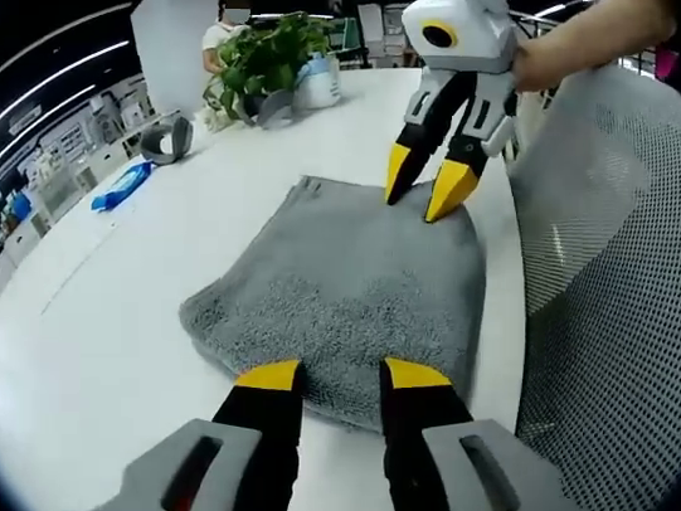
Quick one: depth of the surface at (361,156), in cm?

36.2 centimeters

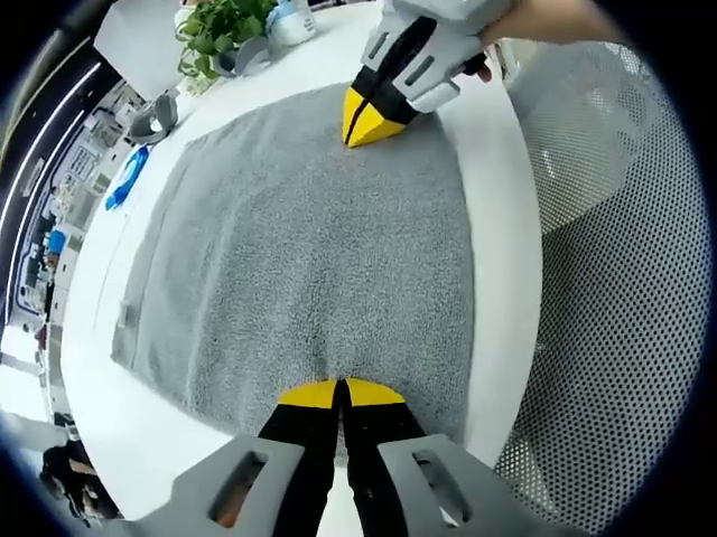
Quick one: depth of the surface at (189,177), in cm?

23.8 centimeters

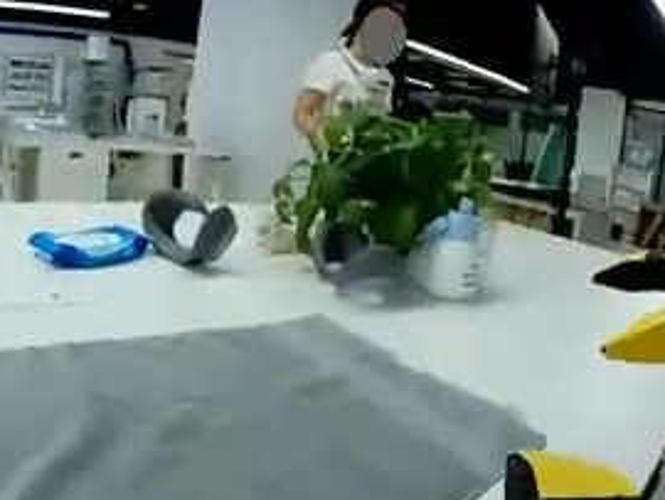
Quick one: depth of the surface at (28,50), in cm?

502.1 centimeters

